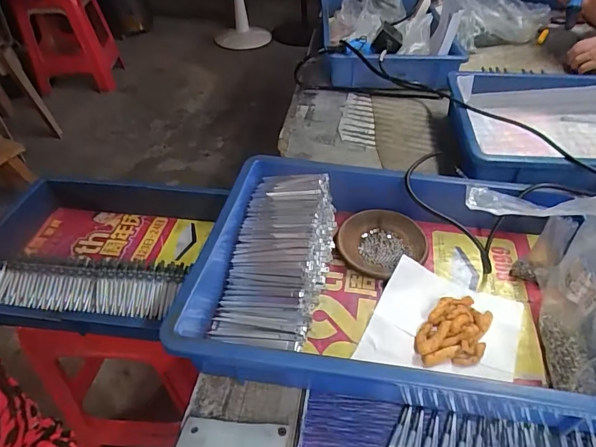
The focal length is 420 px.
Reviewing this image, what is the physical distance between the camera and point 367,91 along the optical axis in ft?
2.688

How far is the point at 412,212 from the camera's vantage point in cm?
55.1

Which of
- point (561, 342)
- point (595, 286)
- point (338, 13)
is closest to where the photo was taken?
point (595, 286)

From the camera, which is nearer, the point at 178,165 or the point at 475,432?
the point at 475,432

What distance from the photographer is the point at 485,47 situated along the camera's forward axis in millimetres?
959

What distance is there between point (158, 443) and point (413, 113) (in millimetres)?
822

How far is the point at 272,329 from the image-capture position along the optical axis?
431 mm

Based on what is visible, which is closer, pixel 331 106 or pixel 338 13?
pixel 331 106

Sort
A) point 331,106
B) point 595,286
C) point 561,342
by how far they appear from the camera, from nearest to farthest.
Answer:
point 595,286 < point 561,342 < point 331,106

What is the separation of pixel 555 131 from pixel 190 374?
74.6 centimetres

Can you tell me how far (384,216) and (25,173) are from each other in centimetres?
134.1

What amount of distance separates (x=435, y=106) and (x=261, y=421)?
0.640 metres

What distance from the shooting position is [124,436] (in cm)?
87.1

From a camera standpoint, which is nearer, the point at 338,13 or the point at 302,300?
the point at 302,300

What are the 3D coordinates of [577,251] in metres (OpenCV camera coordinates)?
(0.274, 0.027, 0.387)

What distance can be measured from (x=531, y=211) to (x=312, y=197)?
0.241 metres

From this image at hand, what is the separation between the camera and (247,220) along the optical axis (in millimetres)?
511

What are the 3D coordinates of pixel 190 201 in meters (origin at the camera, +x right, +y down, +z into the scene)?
(-0.194, -0.041, 0.788)

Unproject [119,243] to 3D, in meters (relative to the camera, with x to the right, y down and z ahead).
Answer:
(-0.314, 0.036, 0.775)

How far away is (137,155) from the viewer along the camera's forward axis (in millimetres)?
1723

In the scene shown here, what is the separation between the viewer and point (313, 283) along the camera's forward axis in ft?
1.585

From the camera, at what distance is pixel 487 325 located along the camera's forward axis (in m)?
0.434

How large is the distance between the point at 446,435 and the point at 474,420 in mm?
33
